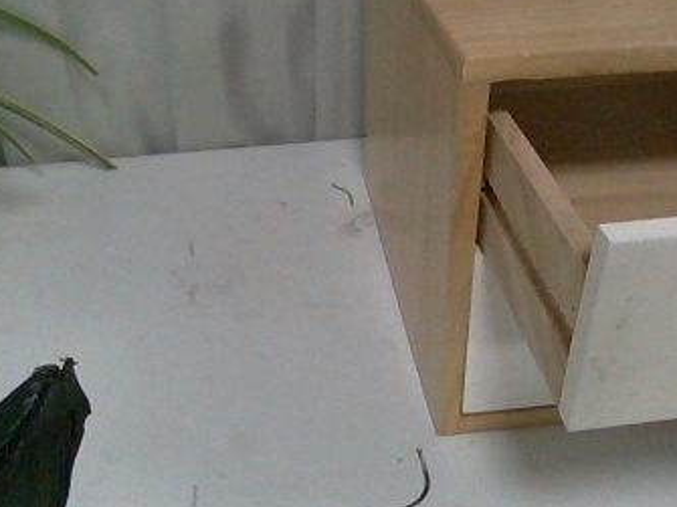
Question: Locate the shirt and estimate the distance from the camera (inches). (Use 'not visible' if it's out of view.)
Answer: not visible

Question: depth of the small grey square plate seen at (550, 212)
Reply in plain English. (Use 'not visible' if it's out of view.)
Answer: not visible

